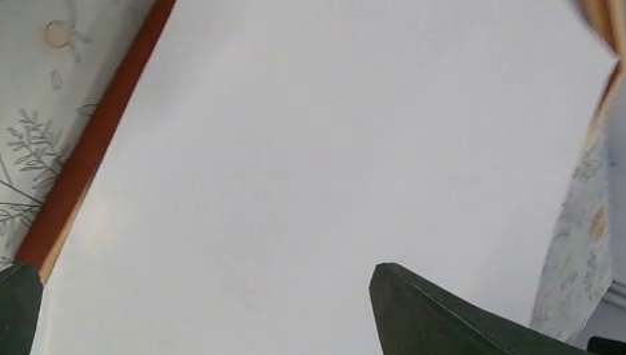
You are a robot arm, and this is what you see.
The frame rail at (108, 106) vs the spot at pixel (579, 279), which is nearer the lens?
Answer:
the frame rail at (108, 106)
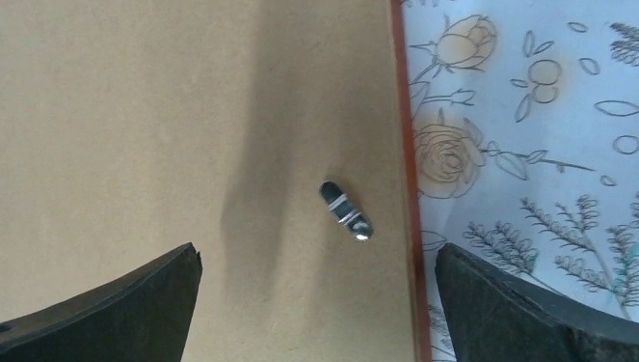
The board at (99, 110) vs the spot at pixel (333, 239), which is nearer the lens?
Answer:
the spot at pixel (333, 239)
